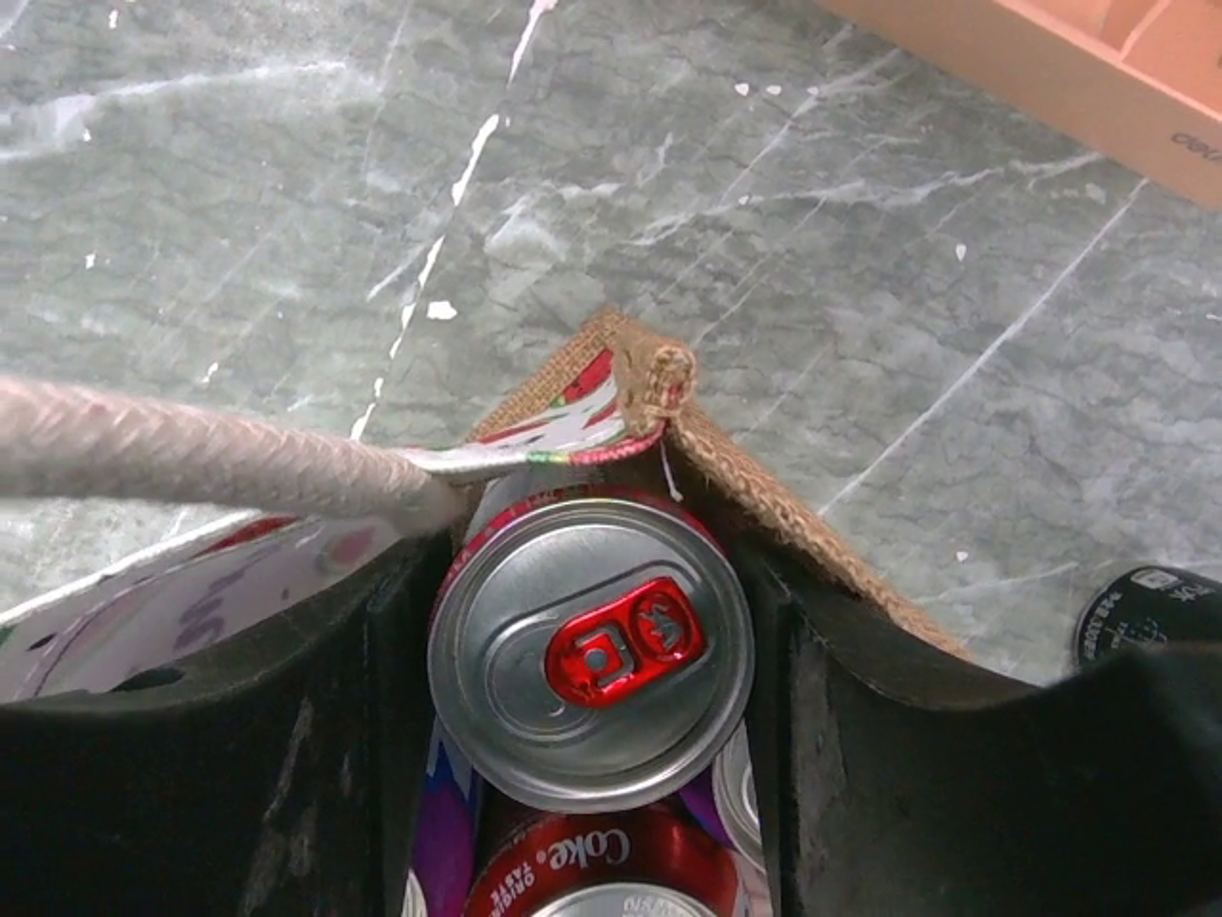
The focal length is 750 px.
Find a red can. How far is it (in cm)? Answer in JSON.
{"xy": [638, 860], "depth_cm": 15.0}
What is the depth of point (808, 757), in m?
0.087
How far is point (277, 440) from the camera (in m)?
0.075
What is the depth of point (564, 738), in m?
0.117
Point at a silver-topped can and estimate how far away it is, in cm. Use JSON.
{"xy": [592, 650], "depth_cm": 11.5}
